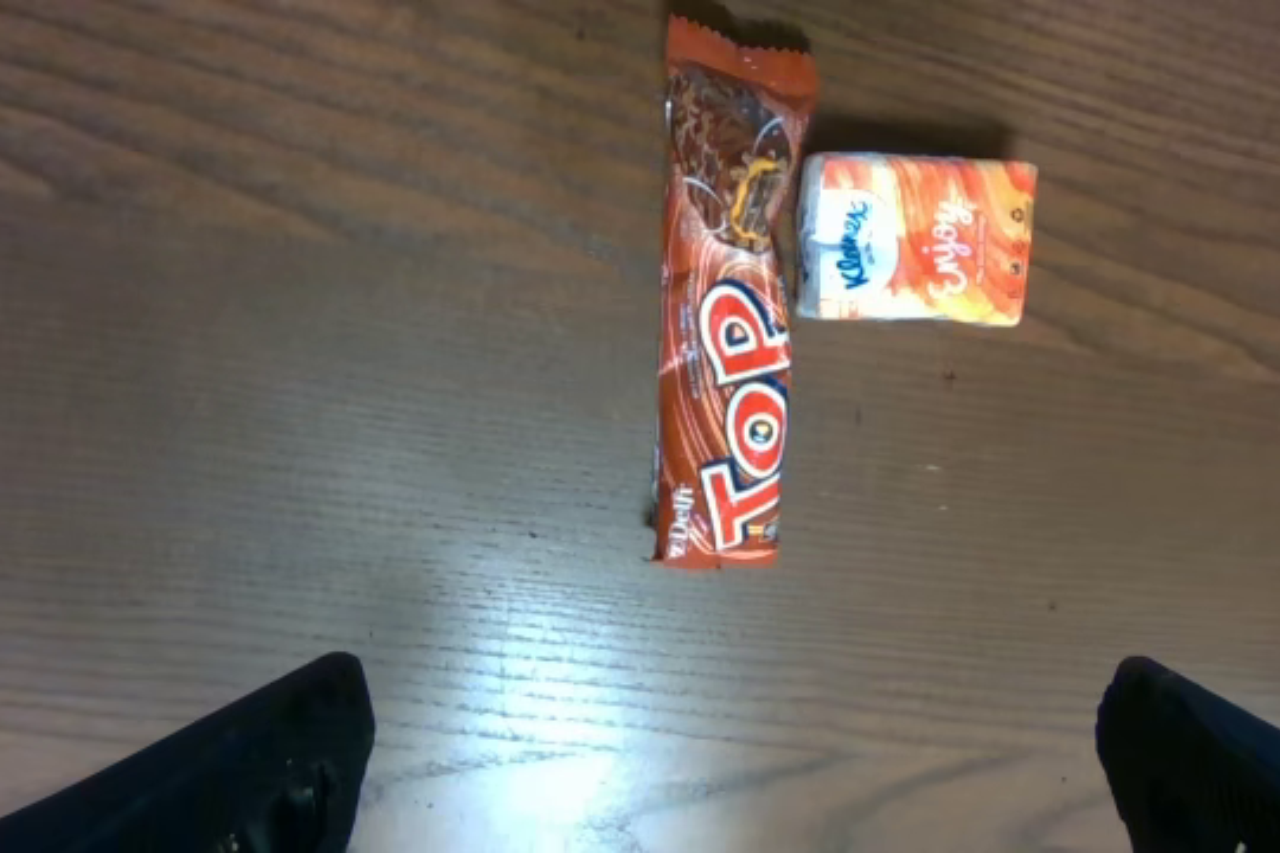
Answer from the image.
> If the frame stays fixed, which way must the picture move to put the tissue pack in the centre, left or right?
left
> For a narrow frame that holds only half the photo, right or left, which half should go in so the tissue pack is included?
right
